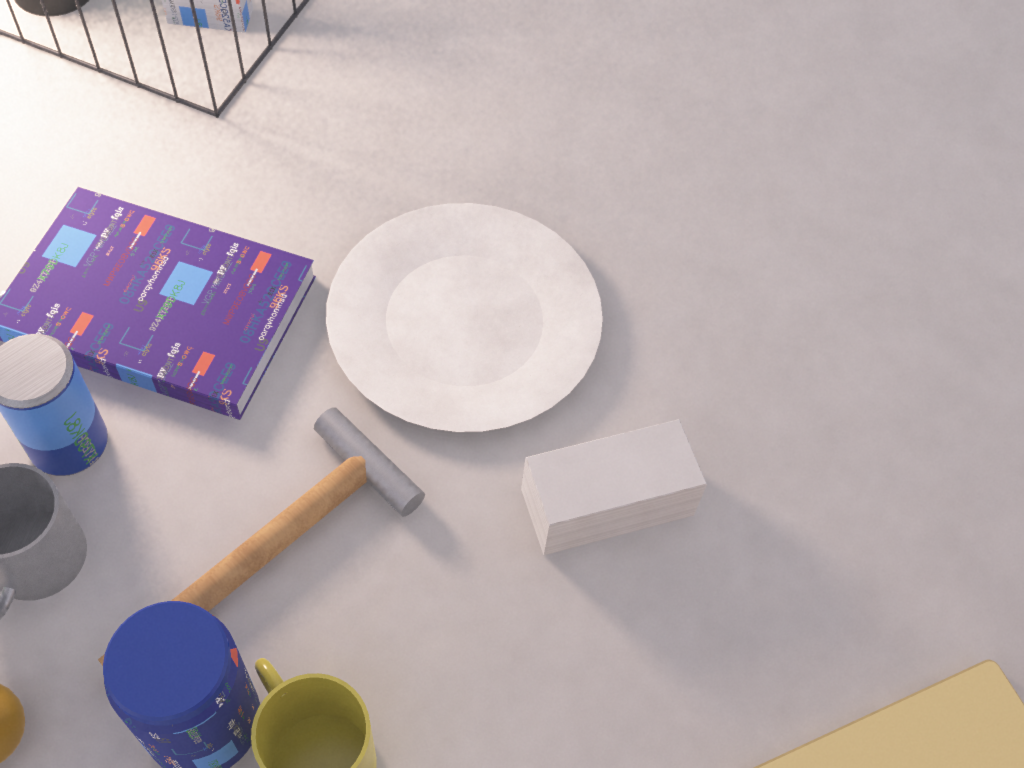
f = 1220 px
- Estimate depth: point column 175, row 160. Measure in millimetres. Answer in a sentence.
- I'd say 1190 millimetres.
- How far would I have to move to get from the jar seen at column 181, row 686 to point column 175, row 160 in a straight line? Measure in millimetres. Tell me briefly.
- 595 millimetres or so.
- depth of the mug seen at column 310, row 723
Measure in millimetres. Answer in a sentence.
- Its depth is about 913 millimetres.
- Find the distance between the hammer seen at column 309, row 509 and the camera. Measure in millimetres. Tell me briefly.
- 980 millimetres.
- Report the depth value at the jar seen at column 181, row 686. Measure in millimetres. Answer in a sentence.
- It's 779 millimetres away.
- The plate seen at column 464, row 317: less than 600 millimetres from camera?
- Nope
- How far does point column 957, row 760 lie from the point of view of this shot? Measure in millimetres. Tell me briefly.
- About 915 millimetres from the camera.
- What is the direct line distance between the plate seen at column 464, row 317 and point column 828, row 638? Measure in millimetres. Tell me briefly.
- Best guess: 420 millimetres.
